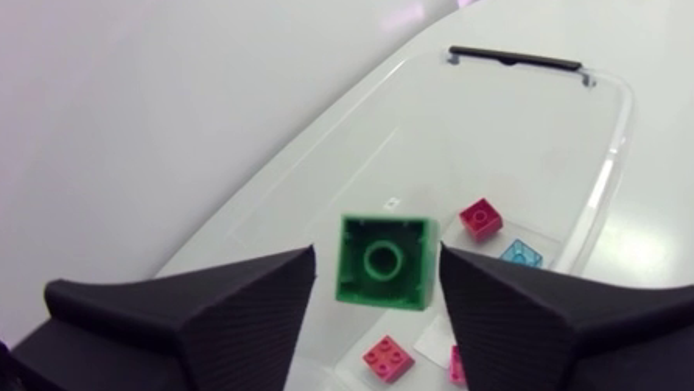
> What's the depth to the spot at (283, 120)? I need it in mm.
608
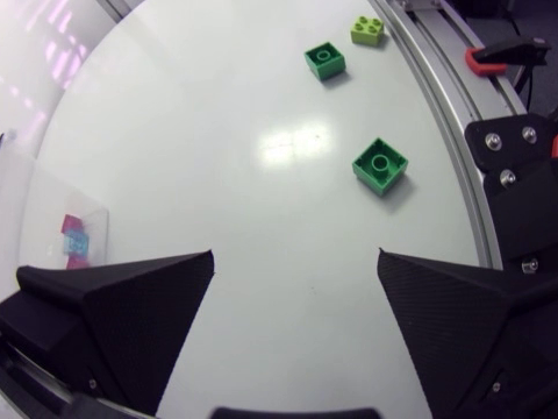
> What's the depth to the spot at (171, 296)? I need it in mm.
80
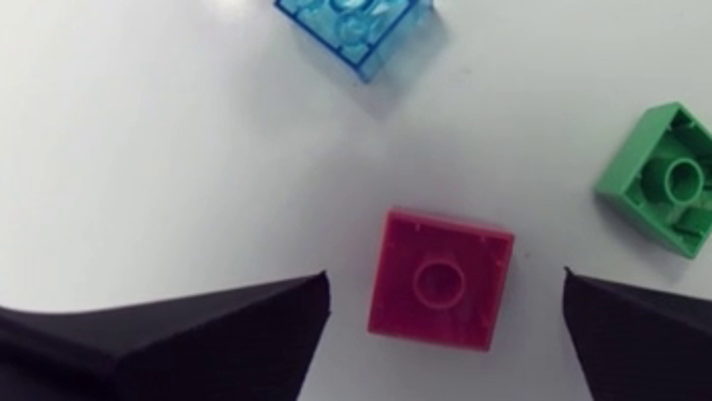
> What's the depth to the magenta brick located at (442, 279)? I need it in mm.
113
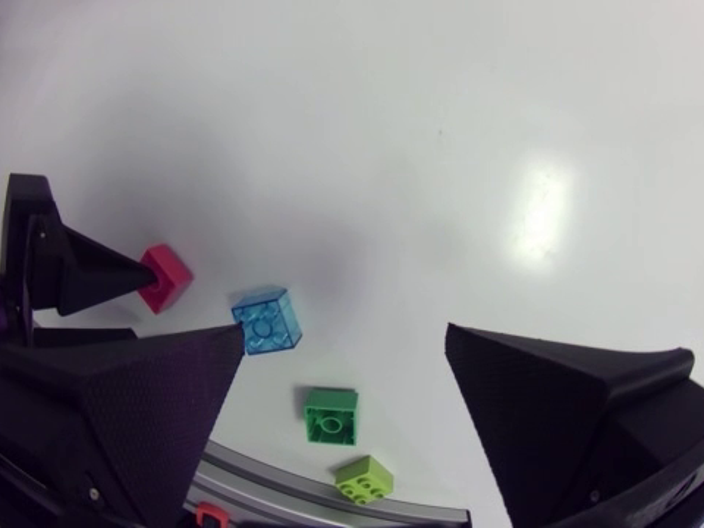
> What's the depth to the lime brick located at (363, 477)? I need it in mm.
205
